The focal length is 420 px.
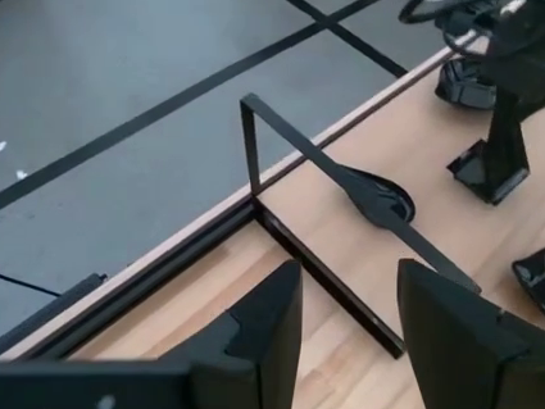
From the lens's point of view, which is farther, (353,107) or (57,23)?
(57,23)

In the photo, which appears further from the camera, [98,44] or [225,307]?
[98,44]

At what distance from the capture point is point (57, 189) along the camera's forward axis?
1.499 metres

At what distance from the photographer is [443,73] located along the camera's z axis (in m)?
0.457

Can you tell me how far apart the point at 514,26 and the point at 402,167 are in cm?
18.6

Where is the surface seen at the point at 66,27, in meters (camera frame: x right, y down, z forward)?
(-0.931, -0.803, 1.985)

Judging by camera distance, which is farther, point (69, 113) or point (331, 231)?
point (69, 113)

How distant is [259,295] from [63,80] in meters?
1.983

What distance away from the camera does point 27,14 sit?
2.039 metres

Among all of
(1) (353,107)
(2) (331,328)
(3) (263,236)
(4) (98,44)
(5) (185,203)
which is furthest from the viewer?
(4) (98,44)

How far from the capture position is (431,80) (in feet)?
1.612

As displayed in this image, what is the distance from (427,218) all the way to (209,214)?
0.223 meters

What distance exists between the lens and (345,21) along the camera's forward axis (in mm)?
2000

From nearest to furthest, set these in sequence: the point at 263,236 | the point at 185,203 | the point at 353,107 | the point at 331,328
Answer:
the point at 331,328 < the point at 263,236 < the point at 185,203 < the point at 353,107

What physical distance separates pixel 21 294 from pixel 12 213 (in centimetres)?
30.4

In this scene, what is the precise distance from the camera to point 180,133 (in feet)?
5.308

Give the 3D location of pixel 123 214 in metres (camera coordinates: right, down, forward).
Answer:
(-0.490, 0.035, 1.434)

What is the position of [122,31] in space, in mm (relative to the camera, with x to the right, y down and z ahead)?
(-676, -786, 1964)

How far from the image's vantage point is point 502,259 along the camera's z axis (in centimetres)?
41.3

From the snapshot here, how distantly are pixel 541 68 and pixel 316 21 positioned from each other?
75.23 inches

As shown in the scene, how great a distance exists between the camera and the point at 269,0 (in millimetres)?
2081

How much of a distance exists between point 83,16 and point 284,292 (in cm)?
231.5

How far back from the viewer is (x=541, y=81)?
0.256 m
